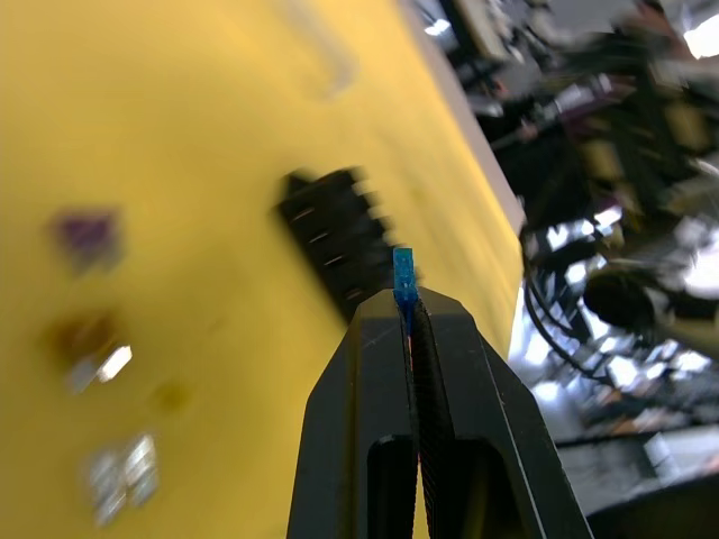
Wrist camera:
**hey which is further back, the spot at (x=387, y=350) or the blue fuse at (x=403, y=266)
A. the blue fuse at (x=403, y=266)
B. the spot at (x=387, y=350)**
A

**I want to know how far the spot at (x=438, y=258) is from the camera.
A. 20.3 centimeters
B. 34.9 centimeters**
B

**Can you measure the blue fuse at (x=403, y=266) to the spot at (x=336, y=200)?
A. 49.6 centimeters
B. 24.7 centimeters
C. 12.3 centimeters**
C

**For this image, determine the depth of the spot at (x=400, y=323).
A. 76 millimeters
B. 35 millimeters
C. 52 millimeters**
A

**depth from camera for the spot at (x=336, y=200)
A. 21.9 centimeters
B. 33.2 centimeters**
A

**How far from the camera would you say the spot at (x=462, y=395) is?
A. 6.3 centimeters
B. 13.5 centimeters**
A

